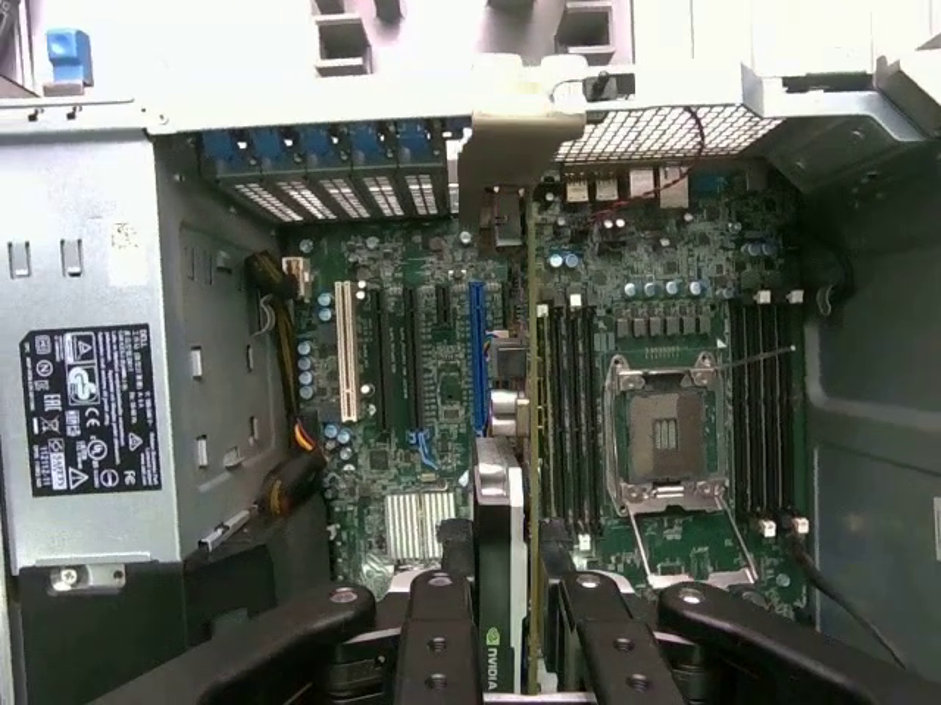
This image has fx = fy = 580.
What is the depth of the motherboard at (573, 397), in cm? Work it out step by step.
Physical size ≈ 31.9 cm
Opposite edges: (302, 407), (801, 389)
Apparent size = sqrt((801 - 302)^2 + (407 - 389)^2) = 499 px
Distance = focal length * physical size / apparent size = 580 * 31.9 / 499 = 37.1 cm
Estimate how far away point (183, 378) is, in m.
0.236
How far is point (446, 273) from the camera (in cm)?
36.7
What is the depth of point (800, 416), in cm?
37.1
